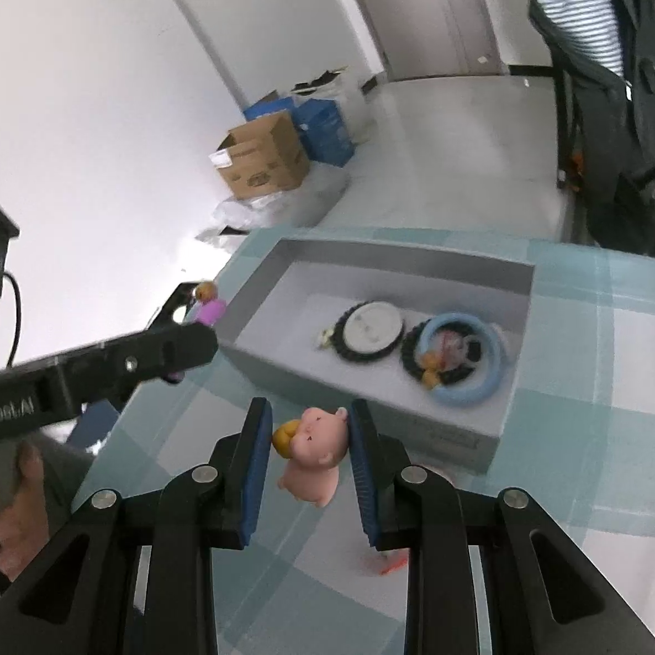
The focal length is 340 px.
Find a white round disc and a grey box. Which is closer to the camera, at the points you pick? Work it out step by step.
White round disc: pixel (373, 327), depth: about 23.2 cm
Grey box: pixel (300, 289), depth: about 27.9 cm
Compare the depths: 23.2 < 27.9
Answer: white round disc
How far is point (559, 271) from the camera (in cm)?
20.5
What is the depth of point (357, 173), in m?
1.254
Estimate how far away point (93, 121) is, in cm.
73.6
